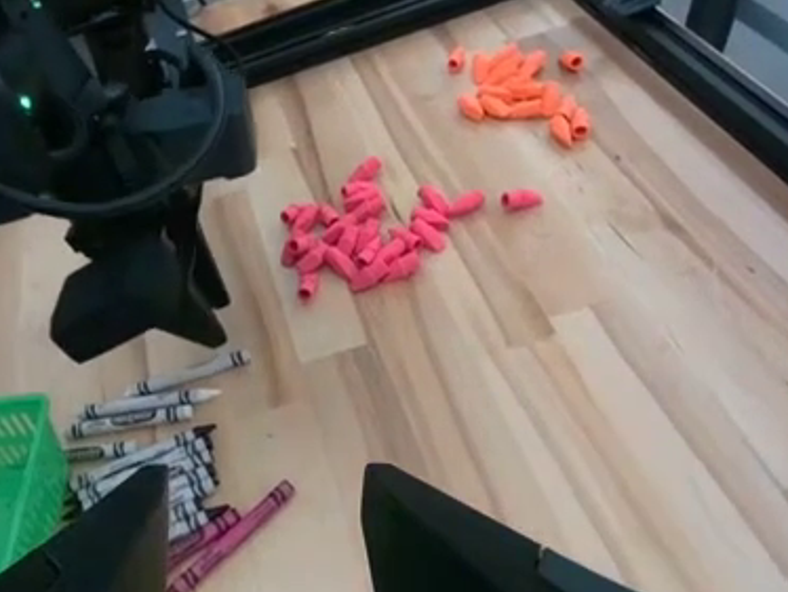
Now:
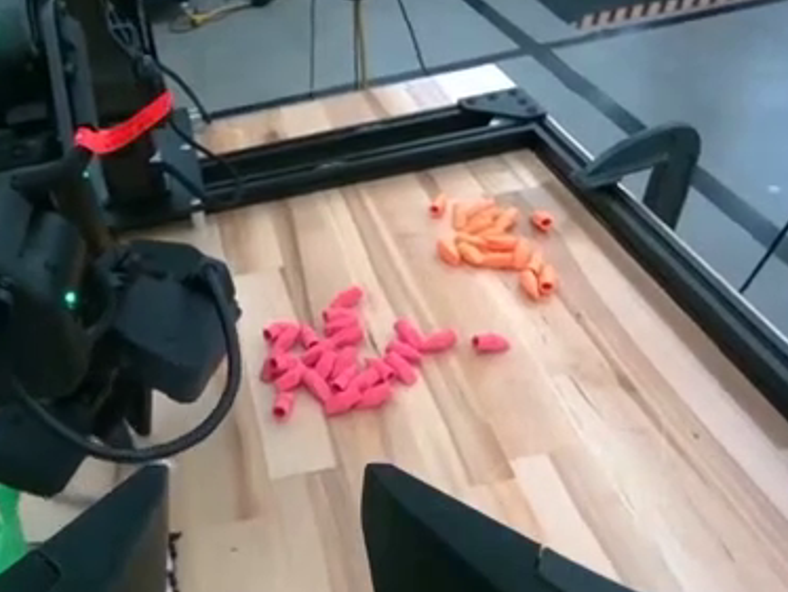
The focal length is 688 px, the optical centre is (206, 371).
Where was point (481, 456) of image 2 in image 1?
[519, 316]
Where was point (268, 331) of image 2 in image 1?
[286, 214]
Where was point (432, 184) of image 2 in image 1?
[449, 37]
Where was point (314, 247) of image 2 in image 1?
[327, 122]
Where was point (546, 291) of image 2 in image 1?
[580, 136]
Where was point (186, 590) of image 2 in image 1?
[225, 480]
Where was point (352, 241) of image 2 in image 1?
[367, 110]
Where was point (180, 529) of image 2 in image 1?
[214, 422]
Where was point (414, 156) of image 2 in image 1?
[427, 9]
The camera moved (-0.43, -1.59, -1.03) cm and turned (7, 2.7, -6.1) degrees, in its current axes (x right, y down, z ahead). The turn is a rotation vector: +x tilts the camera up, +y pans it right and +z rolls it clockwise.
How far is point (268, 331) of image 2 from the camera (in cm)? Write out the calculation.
Same point in image 1: (286, 214)
Lens distortion: small
Without the rotation = (286, 214) rotated by (-7, -2.7, 6.1) degrees = (264, 308)
Shift in y = 308 − 331 = -23 px
Pixels from centre = 308 − 371 = -63 px
Depth = (focal length × move down − pixels from centre × move ahead) / shift = (688 × (-1.59) − (-63) × (-1.03)) / (-23) = (-1093.92 − 64.89) / (-23) = -1158.81 / (-23) = 50.4 cm
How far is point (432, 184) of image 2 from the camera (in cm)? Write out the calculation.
Same point in image 1: (449, 37)
Lens distortion: small
Without the rotation = (449, 37) rotated by (-7, -2.7, 6.1) degrees = (430, 163)
Shift in y = 163 − 184 = -21 px
Pixels from centre = 163 − 371 = -208 px
Depth = (focal length × move down − pixels from centre × move ahead) / shift = (688 × (-1.59) − (-208) × (-1.03)) / (-21) = (-1093.92 − 214.24) / (-21) = -1308.16 / (-21) = 62.3 cm
